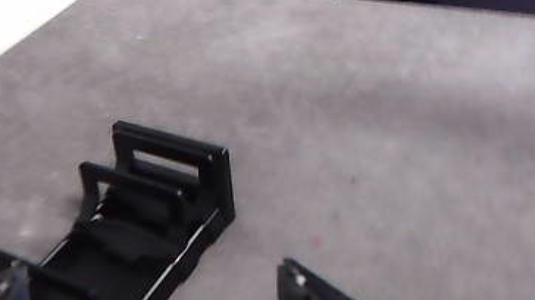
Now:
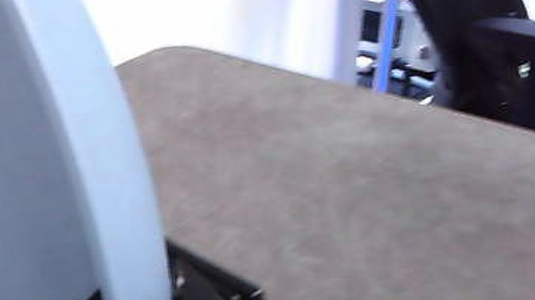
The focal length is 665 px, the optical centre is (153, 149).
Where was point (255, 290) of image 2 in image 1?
[222, 149]
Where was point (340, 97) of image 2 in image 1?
[263, 1]
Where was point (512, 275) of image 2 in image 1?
[401, 114]
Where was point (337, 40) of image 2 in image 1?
out of view
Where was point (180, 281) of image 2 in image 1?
on the gripper
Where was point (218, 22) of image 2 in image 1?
out of view
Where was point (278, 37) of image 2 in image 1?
out of view
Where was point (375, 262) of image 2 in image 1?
[304, 122]
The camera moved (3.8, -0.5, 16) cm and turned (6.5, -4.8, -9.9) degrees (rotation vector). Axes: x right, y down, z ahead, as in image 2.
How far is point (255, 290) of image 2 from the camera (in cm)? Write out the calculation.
Same point in image 1: (222, 149)
Lens distortion: small
Corrected for the turn = (222, 149) rotated by (-6.5, 4.8, 9.9) degrees = (272, 242)
Shift in y = 242 - 290 = -48 px
Pixels from centre = 242 - 149 = 93 px
Depth = (focal length * move down - pixels from centre * move ahead) / shift = (665 * (-0.5) - 93 * 16) / (-48) = (-332.5 - 1488) / (-48) = -1820.5 / (-48) = 37.9 cm
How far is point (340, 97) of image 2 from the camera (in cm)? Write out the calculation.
Same point in image 1: (263, 1)
Lens distortion: small
Corrected for the turn = (263, 1) rotated by (-6.5, 4.8, 9.9) degrees = (336, 102)
Shift in y = 102 - 97 = 5 px, too small to triangulate
Estimated depth ≈ 78.5 cm
